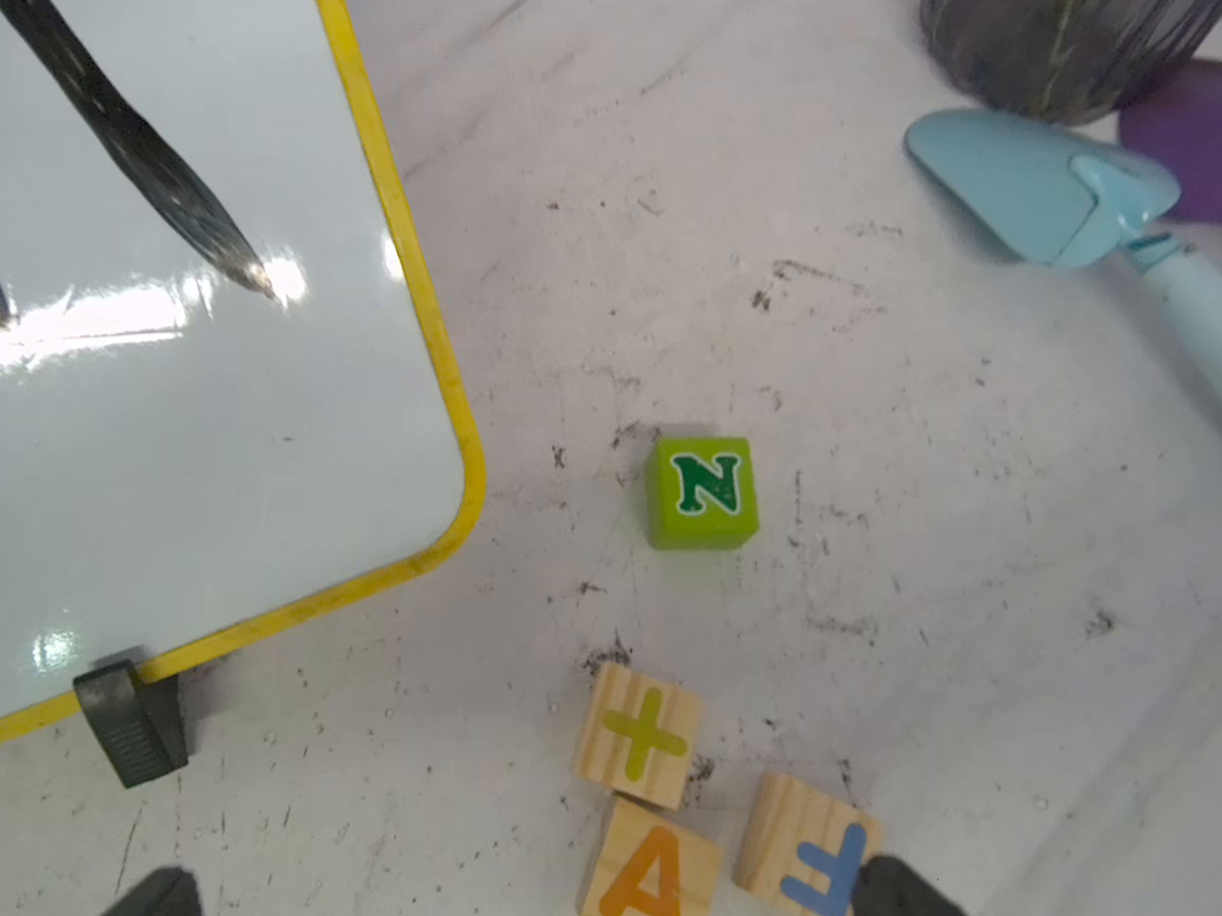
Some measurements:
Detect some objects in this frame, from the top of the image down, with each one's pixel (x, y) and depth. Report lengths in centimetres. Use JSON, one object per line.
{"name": "green letter block", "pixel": [702, 490], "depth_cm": 20.9}
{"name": "wooden letter block", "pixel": [638, 737], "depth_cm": 19.1}

